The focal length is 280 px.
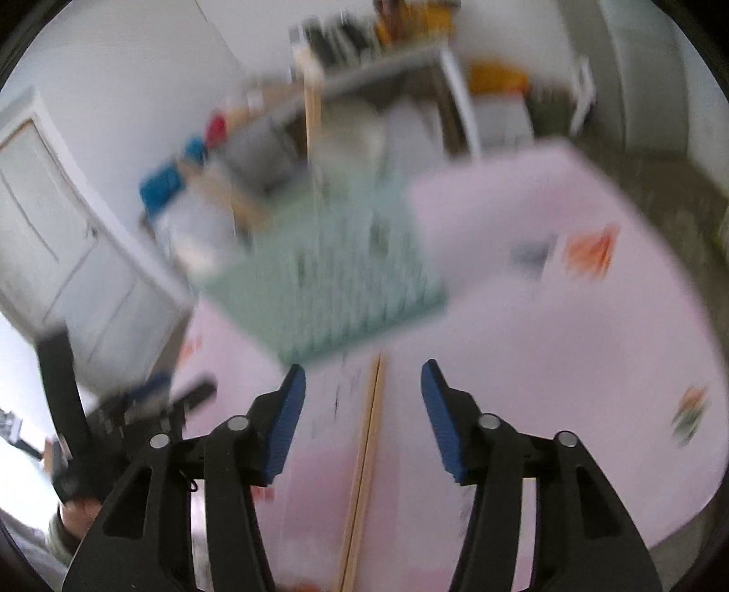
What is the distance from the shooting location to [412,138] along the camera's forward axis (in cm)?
123.3

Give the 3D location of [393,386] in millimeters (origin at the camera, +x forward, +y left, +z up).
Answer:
(236, -28, -75)

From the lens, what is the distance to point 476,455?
64 mm

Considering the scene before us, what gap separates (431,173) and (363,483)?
0.48 meters

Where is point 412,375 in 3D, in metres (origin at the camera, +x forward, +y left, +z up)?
(0.236, -0.045, -0.066)

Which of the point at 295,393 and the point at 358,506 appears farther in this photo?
the point at 358,506

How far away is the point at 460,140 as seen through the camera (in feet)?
4.27

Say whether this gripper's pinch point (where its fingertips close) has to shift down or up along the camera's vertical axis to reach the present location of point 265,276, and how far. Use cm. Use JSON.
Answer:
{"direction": "up", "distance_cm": 5.4}

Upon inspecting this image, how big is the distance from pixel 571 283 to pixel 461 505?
0.22m

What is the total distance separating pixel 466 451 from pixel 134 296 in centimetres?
199.1

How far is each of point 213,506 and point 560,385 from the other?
227 millimetres

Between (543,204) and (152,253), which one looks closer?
(543,204)

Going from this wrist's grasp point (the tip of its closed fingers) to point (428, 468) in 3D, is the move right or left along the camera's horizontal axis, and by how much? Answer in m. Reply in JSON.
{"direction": "right", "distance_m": 0.049}

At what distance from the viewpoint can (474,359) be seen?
220 millimetres

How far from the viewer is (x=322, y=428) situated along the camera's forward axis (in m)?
0.23

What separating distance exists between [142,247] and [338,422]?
1.63 metres

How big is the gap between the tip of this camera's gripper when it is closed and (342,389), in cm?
13.6

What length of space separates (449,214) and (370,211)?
223 mm

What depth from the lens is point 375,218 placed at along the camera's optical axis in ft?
0.60

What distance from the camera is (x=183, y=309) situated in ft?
5.44

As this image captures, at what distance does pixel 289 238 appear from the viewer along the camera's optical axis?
18.3 cm

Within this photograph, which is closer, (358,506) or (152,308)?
(358,506)

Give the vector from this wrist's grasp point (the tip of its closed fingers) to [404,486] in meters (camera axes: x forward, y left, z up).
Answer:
(0.045, -0.031, -0.102)

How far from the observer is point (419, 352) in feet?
0.81

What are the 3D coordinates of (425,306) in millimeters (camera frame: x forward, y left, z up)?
(254, -59, -6)

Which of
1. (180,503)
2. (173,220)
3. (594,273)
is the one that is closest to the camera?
(180,503)

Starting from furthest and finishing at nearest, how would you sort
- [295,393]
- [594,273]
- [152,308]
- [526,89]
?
[152,308] → [526,89] → [594,273] → [295,393]
